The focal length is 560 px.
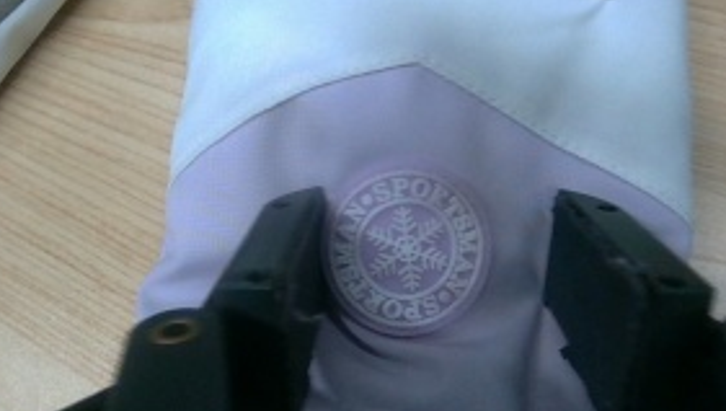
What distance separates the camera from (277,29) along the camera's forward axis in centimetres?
11.1

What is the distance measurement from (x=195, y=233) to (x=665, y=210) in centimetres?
7.6

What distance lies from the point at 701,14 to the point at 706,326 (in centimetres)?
10.4

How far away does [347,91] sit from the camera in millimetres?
90

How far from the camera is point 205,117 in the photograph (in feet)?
0.310

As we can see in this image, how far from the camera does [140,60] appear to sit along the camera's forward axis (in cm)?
15.8

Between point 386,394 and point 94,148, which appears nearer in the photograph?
point 386,394

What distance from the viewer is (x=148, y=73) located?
15.6cm

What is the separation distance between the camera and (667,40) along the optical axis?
0.110 meters

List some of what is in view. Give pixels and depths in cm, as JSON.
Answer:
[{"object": "pale glove", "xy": [443, 68], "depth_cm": 10.4}]

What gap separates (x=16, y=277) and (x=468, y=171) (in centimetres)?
11.4

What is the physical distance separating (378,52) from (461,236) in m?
0.039

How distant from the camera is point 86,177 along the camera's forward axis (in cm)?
14.6

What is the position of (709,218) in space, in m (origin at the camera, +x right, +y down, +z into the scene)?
(0.075, 0.003, 0.119)

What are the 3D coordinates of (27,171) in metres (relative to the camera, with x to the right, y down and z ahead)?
(-0.088, -0.009, 0.149)

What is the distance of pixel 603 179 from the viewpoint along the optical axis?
0.089 m

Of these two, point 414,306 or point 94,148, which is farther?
point 94,148
